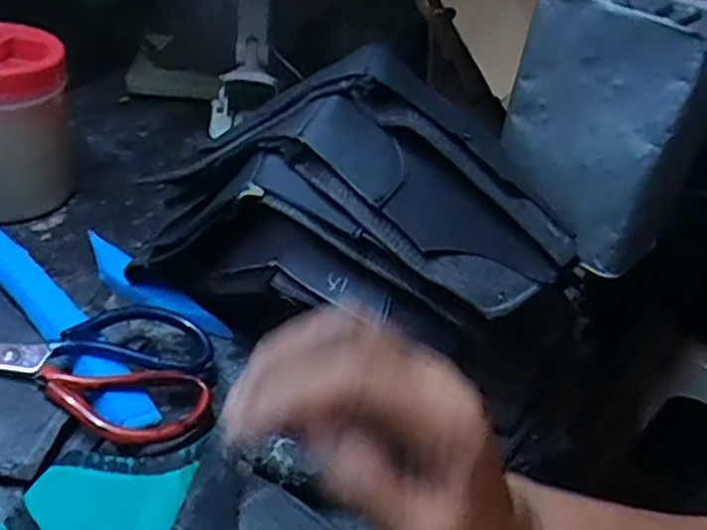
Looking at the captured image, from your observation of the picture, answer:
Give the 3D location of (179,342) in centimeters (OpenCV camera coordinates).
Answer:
(-12.9, 5.8, 51.9)

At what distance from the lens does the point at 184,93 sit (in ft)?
2.669

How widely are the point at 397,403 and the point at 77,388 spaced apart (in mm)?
282

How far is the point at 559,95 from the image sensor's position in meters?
0.608

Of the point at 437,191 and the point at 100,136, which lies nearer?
the point at 437,191

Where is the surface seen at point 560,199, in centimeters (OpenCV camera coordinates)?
(18.8, -5.9, 64.0)

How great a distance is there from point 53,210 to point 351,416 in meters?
0.498

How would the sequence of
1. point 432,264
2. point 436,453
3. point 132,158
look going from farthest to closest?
point 132,158
point 432,264
point 436,453

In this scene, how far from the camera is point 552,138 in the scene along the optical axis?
2.063 ft

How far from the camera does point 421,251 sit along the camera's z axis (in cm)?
40.2

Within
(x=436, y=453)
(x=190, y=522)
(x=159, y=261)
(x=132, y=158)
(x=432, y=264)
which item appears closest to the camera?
(x=436, y=453)

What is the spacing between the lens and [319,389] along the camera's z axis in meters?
0.220

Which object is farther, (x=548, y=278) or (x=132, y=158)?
(x=132, y=158)

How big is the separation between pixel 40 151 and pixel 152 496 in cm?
37.8

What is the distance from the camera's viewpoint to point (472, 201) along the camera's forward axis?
1.412 feet

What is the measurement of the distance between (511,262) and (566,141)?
9.40 inches

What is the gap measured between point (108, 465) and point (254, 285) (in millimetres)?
155

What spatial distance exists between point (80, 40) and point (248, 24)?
0.668ft

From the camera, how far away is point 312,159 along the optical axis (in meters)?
0.423

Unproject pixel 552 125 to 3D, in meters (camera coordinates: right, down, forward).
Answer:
(0.177, -0.124, 0.624)

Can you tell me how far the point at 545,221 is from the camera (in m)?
0.456

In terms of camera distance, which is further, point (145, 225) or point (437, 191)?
point (145, 225)

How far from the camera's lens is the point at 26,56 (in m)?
0.593
